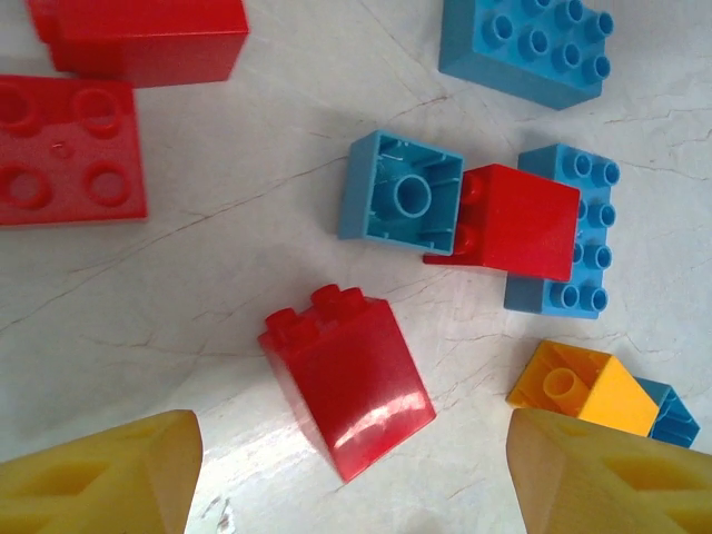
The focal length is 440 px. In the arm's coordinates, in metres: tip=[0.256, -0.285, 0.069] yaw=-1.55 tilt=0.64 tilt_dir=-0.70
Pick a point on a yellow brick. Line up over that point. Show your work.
Yellow brick: pixel (584, 384)
Going straight down, the gripper lands at: (320, 410)
Offset right in the picture ≈ 0.104 m
Offset up in the picture ≈ -0.007 m (measured in the arm's xy plane; from this camera angle, the point appears above the landing spot)
Picture right, in the arm's axes = (cos(yaw), sin(yaw)) = (cos(-1.55), sin(-1.55)) = (0.021, -1.000)
Picture up, in the arm's axes = (-sin(yaw), cos(yaw)) = (1.000, 0.021)
Move = offset right · picture right + offset up · picture up = 0.104 · (0.021, -1.000) + (-0.007) · (1.000, 0.021) = (-0.005, -0.104) m
Goal = tip + move = (0.256, -0.285) + (-0.005, -0.104) = (0.251, -0.389) m
Distance to move = √((-0.005)² + (-0.104)²) = 0.104 m
Lined up to begin with (within 0.02 m)? 0.104 ≥ 0.02, so no
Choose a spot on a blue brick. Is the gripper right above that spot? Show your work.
Blue brick: pixel (537, 50)
Going straight down, the gripper lands at: (320, 410)
Offset right in the picture ≈ 0.084 m
Offset up in the picture ≈ 0.112 m
Picture right, in the arm's axes = (cos(yaw), sin(yaw)) = (cos(-1.55), sin(-1.55)) = (0.021, -1.000)
Picture up, in the arm's axes = (-sin(yaw), cos(yaw)) = (1.000, 0.021)
Move = offset right · picture right + offset up · picture up = 0.084 · (0.021, -1.000) + 0.112 · (1.000, 0.021) = (0.114, -0.082) m
Goal = tip + move = (0.256, -0.285) + (0.114, -0.082) = (0.370, -0.367) m
Distance to move = √(0.114² + (-0.082)²) = 0.140 m
Lined up (within 0.02 m)? 0.140 ≥ 0.02, so no
